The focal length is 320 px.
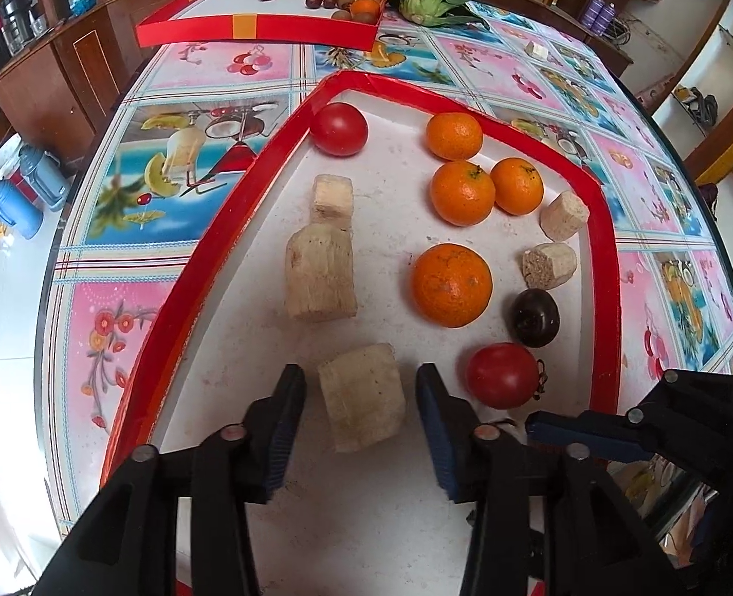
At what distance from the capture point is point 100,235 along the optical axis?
0.420 feet

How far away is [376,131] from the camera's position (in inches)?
7.30

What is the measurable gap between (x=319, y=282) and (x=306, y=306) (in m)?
0.010

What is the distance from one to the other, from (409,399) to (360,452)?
0.031 metres

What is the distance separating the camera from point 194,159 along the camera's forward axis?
0.526 feet

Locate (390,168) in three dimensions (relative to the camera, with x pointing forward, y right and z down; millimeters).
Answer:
(175, 14, -76)

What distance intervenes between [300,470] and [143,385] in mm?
70

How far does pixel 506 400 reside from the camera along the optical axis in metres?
0.115

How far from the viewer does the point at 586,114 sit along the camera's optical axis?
27.0cm

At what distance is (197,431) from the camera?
0.112m

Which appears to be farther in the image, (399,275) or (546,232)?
(546,232)

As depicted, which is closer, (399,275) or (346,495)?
(346,495)

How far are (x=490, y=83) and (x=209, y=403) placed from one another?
34.4 cm

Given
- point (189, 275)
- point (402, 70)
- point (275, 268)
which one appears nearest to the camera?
point (189, 275)

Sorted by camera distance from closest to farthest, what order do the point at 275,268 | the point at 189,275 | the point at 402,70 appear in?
the point at 189,275 → the point at 275,268 → the point at 402,70

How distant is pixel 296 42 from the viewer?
0.226 meters

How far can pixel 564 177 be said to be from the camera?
0.599 feet

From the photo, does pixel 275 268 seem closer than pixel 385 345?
No

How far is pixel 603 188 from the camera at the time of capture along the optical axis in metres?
0.219

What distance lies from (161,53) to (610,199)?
1.491 ft

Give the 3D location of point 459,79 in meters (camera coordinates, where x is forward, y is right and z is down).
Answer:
(0.235, 0.088, -0.202)

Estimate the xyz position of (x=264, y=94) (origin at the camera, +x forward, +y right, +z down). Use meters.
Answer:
(0.192, -0.075, -0.151)

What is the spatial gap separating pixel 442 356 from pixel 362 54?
27.0cm
